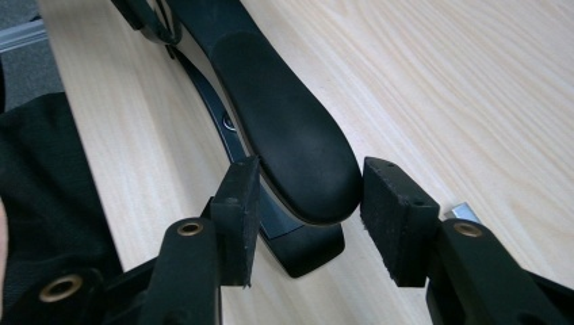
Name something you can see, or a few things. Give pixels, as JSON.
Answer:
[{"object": "thin base bar", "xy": [224, 122]}]

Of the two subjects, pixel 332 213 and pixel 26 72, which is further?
pixel 26 72

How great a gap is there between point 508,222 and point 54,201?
31.2 centimetres

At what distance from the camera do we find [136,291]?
65mm

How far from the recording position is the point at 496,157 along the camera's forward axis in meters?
0.214

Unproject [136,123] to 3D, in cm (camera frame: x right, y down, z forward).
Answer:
(-11.0, -2.8, 21.5)

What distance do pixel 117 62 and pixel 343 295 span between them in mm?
242

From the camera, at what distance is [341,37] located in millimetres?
254

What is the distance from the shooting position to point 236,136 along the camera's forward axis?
21.0 centimetres

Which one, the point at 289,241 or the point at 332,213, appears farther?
the point at 289,241

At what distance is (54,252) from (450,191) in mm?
271

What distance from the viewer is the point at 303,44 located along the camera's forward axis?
9.84 inches

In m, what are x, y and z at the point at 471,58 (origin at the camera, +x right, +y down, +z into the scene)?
(0.159, -0.089, 0.250)

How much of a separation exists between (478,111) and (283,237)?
18.1 centimetres

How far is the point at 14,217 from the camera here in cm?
19.8

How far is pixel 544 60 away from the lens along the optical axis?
0.252m

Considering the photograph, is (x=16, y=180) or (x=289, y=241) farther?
(x=16, y=180)

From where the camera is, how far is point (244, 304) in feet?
0.561
